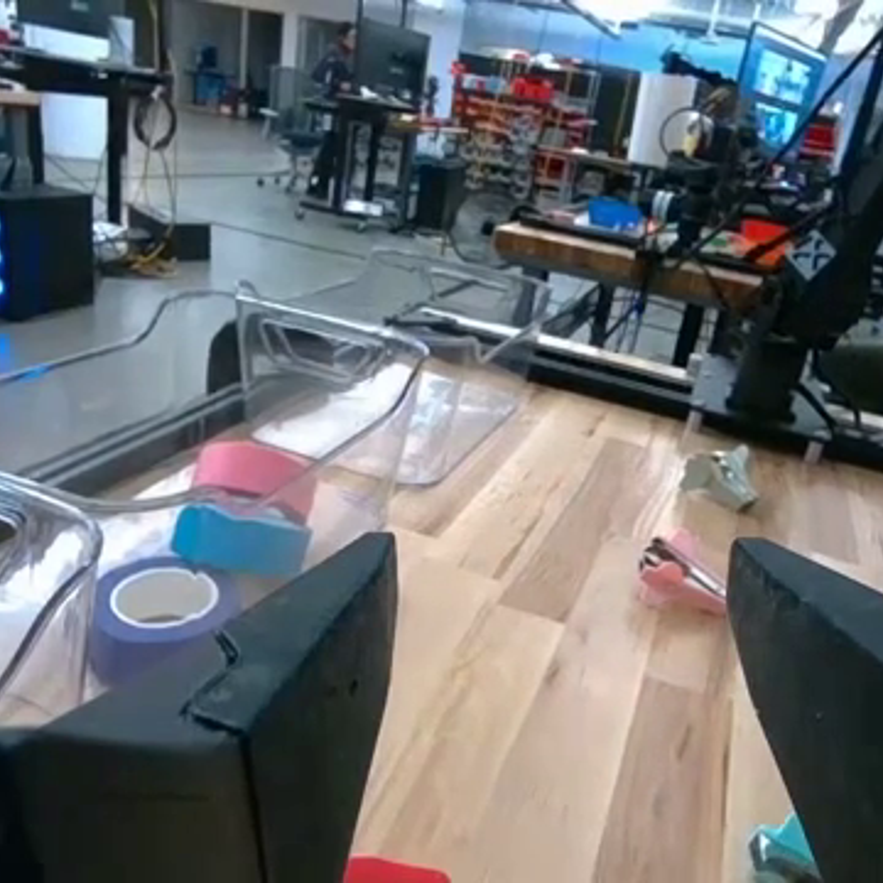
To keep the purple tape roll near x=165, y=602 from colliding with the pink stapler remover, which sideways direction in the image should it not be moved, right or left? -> right
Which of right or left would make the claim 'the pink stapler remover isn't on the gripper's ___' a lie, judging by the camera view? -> right
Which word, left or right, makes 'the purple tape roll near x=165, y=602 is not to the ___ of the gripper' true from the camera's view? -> right
